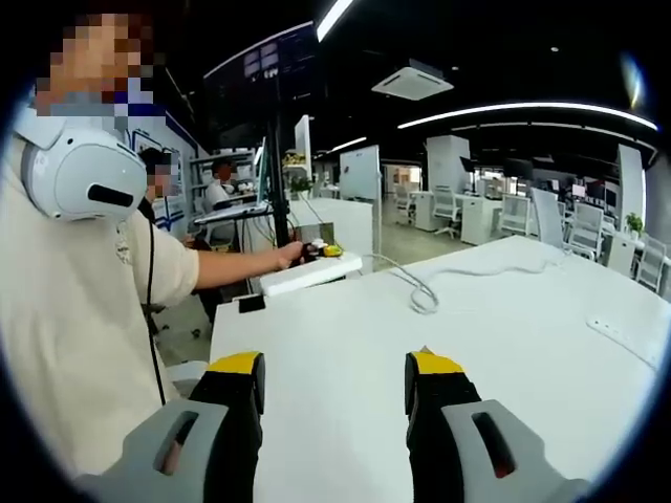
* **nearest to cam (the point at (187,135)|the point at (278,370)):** the point at (278,370)
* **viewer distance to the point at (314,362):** 24 cm
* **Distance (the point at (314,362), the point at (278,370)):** 4 cm
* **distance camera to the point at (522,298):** 32 cm
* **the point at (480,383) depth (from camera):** 17 cm
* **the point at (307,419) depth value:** 16 cm
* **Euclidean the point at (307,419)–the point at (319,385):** 5 cm
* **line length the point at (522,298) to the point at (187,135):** 504 cm
